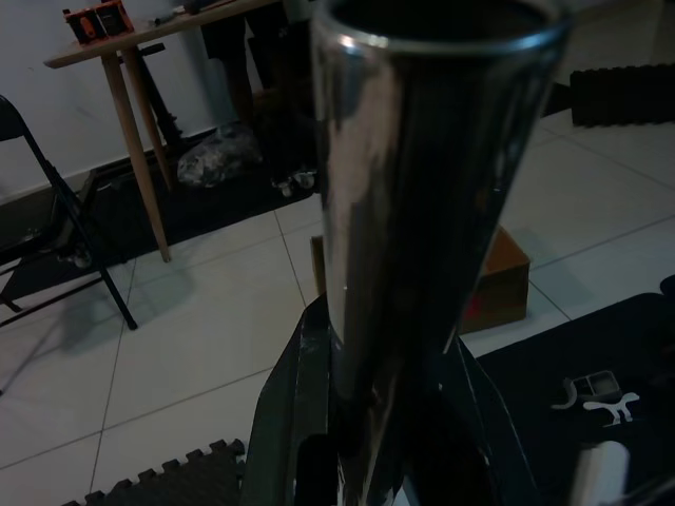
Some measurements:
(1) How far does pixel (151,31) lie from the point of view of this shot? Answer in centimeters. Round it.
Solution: ~113cm.
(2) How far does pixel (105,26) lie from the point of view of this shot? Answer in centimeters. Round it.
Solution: ~117cm.
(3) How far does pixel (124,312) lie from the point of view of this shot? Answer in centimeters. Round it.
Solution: ~126cm.
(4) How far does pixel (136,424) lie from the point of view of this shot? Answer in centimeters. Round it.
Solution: ~100cm.
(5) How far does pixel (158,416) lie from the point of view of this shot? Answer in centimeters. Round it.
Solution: ~101cm.
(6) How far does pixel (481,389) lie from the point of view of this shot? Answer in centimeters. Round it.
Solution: ~7cm.
